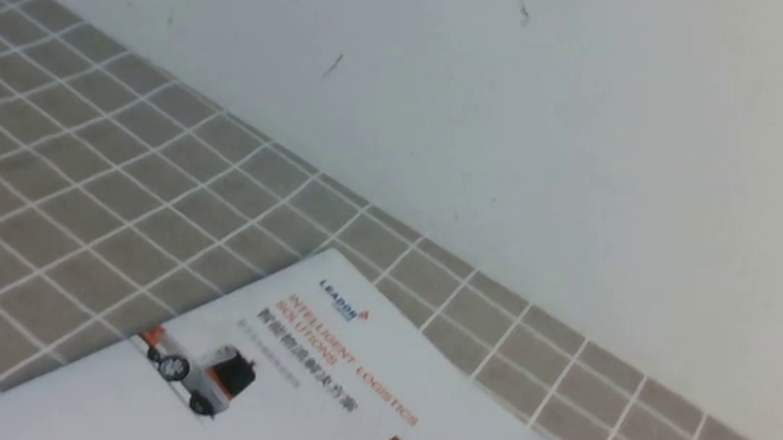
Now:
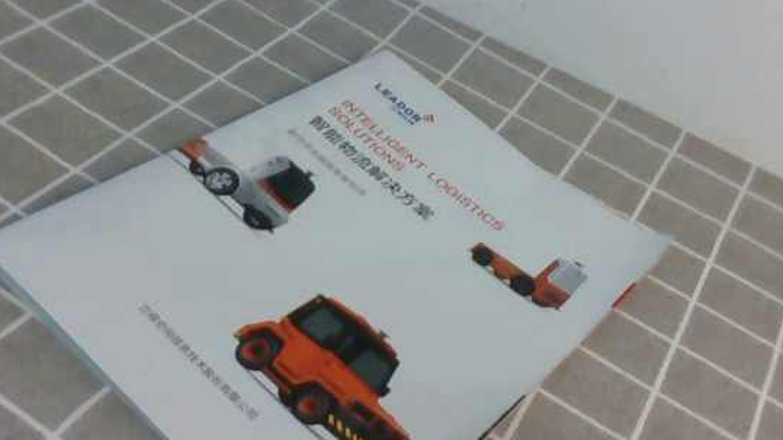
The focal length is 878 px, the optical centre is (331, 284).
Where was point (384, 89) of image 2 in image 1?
[327, 285]
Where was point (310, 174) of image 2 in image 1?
[252, 364]
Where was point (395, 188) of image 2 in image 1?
[327, 380]
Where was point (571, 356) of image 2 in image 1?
out of view
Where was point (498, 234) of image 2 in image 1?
[412, 429]
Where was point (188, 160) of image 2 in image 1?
[147, 346]
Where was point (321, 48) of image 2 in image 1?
[277, 240]
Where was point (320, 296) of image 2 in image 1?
out of view
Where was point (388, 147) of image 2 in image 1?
[325, 341]
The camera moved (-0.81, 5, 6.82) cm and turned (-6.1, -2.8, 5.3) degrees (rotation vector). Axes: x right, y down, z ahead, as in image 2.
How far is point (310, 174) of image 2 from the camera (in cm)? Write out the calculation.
Same point in image 1: (252, 364)
Lens distortion: small
Corrected for the turn = (252, 364) rotated by (6.1, 2.8, -5.3) degrees = (299, 275)
Disparity in y = 275 - 174 = 101 px
Pixels from centre = 275 - 284 = -9 px
Depth = (focal length · move down - pixels from centre · move ahead) / disparity = (878 · 5 - (-9) · 6.82) / 101 = (4390 - (-61.38)) / 101 = 4451.38 / 101 = 44.1 cm
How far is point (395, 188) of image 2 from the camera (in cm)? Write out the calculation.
Same point in image 1: (327, 380)
Lens distortion: small
Corrected for the turn = (327, 380) rotated by (6.1, 2.8, -5.3) degrees = (374, 284)
Disparity in y = 284 - 188 = 96 px
Pixels from centre = 284 - 284 = 0 px
Depth = (focal length · move down - pixels from centre · move ahead) / disparity = (878 · 5 - 0 · 6.82) / 96 = (4390 - 0) / 96 = 4390 / 96 = 45.7 cm
